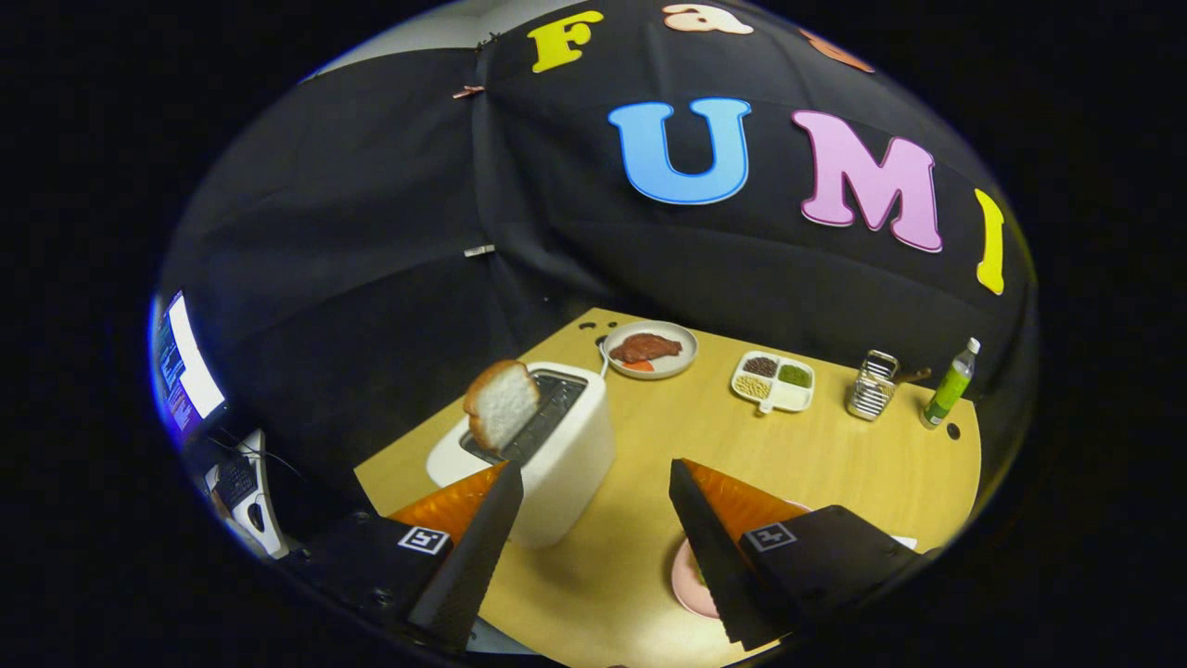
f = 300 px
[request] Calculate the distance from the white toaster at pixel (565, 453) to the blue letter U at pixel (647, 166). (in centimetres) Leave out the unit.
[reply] 70.7
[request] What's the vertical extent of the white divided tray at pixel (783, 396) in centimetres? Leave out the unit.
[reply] 2.0
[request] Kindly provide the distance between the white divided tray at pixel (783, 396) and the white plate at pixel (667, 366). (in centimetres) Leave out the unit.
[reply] 24.1
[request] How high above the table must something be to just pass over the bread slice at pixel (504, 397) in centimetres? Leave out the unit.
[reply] 23.7
